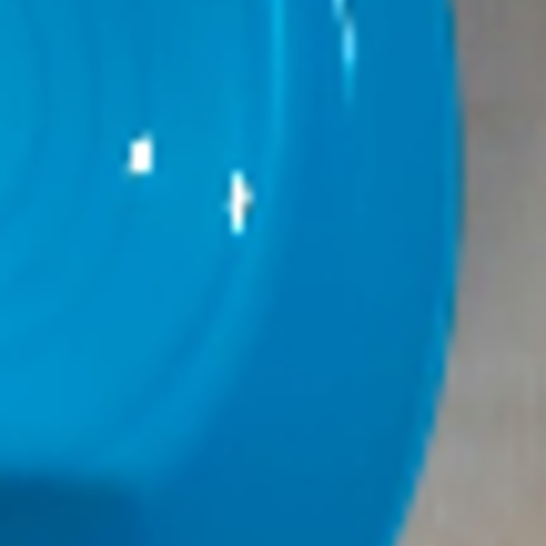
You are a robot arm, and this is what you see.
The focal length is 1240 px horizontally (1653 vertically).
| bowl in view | yes |
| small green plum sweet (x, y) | not in this picture |
